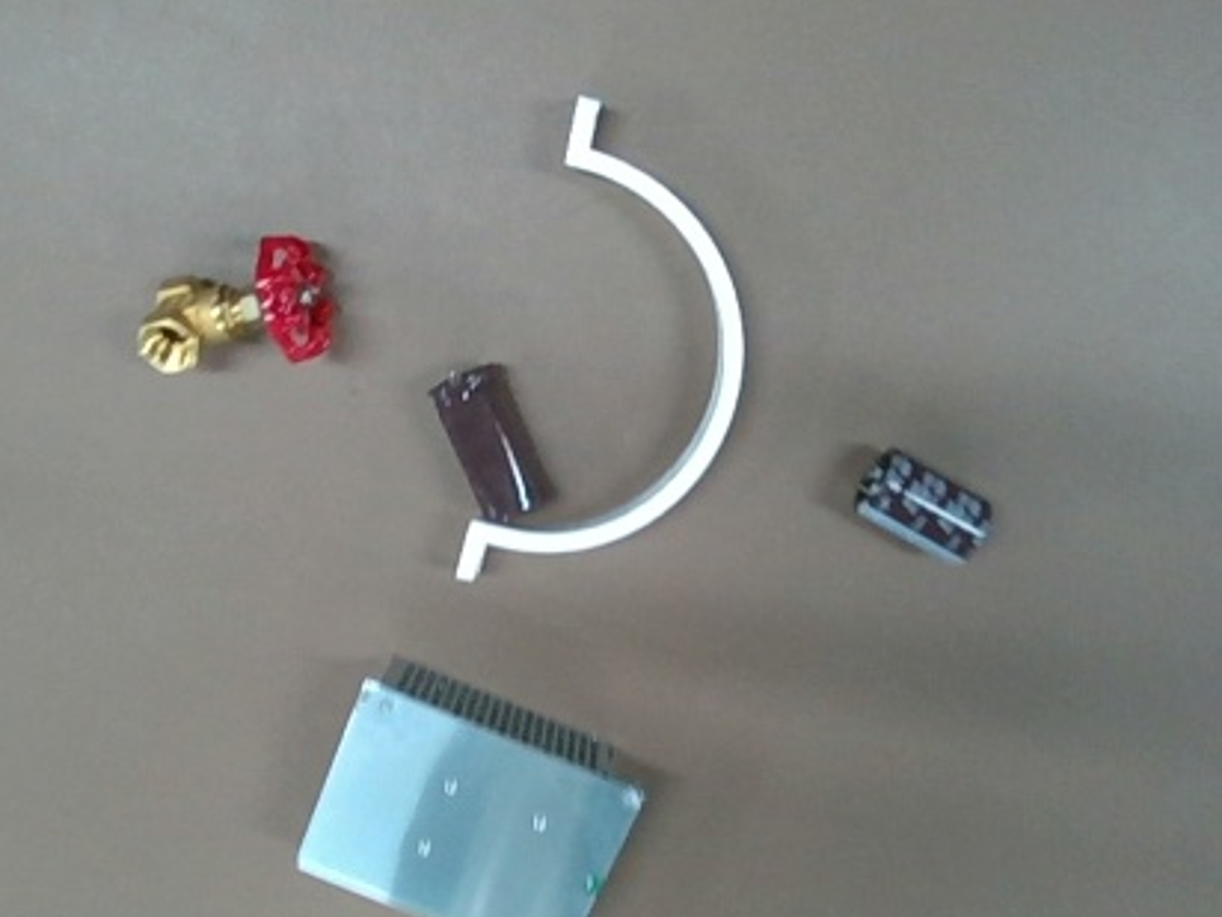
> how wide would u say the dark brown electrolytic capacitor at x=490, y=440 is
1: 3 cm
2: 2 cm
1: 3 cm
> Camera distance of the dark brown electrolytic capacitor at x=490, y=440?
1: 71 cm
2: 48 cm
2: 48 cm
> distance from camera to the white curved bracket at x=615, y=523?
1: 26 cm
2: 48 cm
2: 48 cm
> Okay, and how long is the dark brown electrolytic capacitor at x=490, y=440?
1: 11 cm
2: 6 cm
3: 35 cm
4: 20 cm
2: 6 cm
